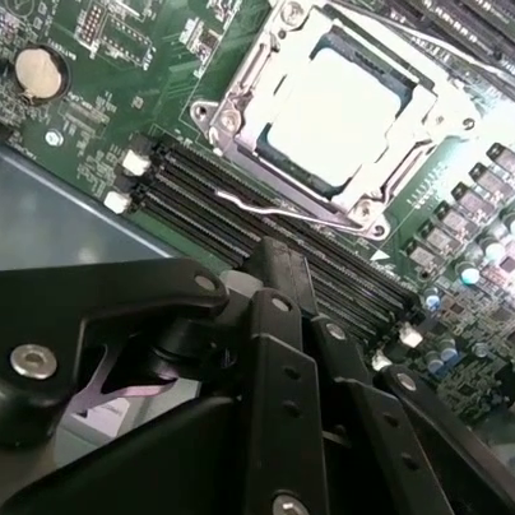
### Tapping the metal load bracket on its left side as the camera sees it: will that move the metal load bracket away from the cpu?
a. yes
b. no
b

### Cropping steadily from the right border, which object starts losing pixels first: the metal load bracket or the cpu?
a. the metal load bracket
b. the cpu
b

